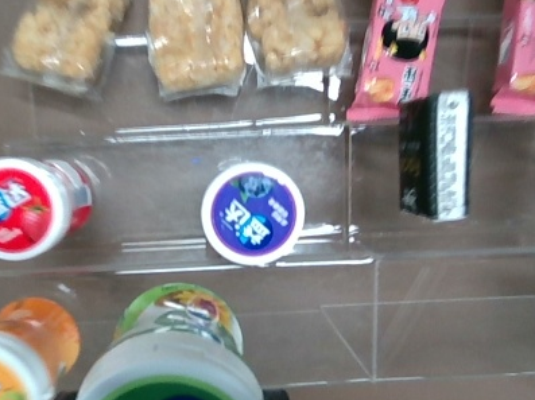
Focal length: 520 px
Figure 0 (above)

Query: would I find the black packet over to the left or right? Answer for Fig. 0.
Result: Right.
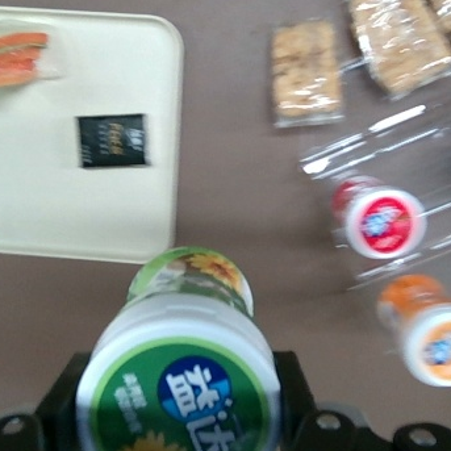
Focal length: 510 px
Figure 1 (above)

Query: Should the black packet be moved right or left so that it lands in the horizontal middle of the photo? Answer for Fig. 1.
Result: Right.
